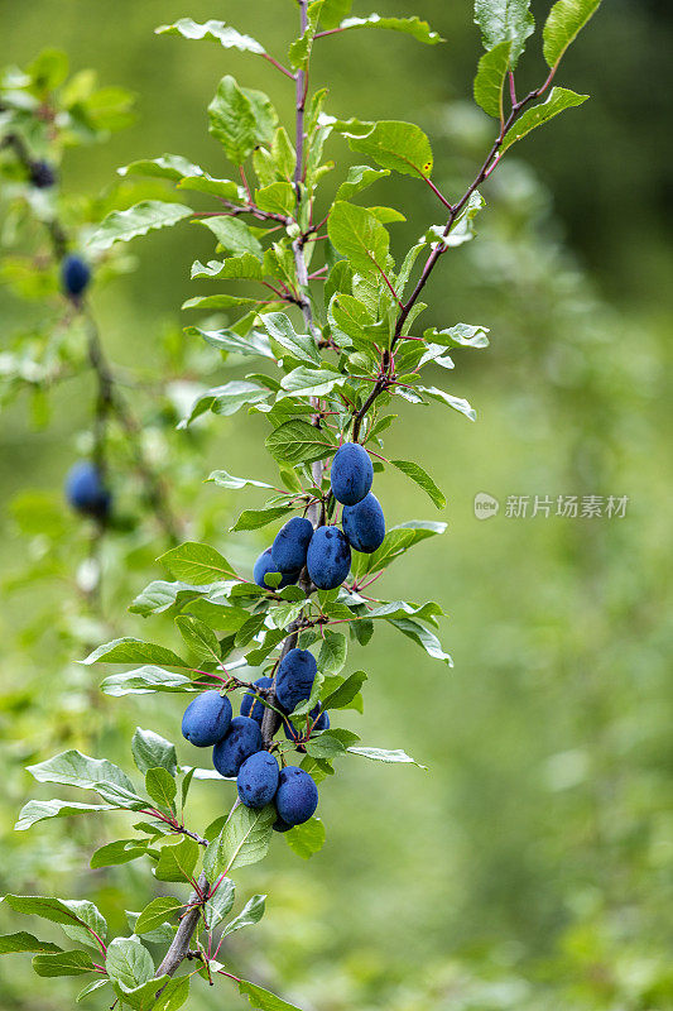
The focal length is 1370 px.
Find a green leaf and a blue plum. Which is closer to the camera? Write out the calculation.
Green leaf: pixel (395, 25), depth ~ 90.3 cm
Blue plum: pixel (236, 746), depth ~ 79.5 cm
Depths: 79.5 < 90.3
Answer: blue plum
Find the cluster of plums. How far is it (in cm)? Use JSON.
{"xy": [250, 743], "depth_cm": 79.7}
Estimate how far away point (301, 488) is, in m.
0.858
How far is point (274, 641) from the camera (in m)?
0.794
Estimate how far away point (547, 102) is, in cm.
76.5
